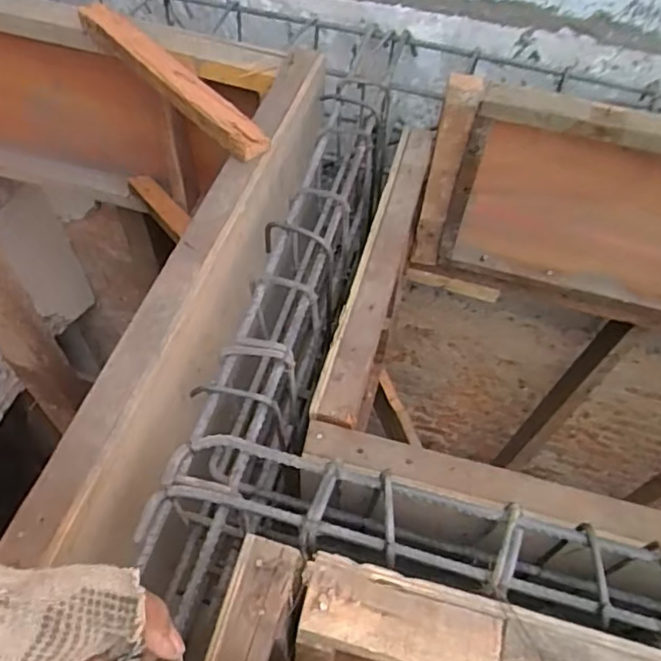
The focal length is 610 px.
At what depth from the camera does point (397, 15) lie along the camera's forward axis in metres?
1.078

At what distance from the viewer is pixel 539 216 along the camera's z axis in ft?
3.597

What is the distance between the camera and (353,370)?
2.497ft

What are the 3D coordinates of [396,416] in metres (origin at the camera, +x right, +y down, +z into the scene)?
(0.127, 0.166, 1.176)

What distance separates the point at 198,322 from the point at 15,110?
2.961 ft

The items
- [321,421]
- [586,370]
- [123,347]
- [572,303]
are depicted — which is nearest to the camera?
[123,347]

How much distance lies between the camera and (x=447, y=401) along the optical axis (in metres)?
2.092

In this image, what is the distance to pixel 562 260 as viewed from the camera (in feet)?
3.802

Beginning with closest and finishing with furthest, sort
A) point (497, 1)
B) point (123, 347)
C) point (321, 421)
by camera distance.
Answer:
point (123, 347)
point (321, 421)
point (497, 1)

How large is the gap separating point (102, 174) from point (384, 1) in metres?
0.689

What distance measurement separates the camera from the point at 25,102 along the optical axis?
1.272 metres

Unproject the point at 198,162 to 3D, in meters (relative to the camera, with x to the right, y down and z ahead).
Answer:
(-0.255, -0.323, 1.176)

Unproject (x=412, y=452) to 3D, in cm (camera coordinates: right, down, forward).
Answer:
(9.4, 13.9, 69.7)

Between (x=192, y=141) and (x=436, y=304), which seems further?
(x=436, y=304)

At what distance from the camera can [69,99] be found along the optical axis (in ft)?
3.967

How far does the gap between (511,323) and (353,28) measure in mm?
915

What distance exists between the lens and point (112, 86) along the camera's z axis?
111.2 cm

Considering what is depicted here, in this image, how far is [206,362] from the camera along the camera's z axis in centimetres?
76.1

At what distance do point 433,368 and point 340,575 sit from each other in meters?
1.495

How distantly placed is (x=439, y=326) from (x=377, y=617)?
1.367m

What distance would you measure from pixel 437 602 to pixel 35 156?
1302mm

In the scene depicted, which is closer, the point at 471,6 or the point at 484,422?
the point at 471,6

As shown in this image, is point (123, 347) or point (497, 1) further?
point (497, 1)
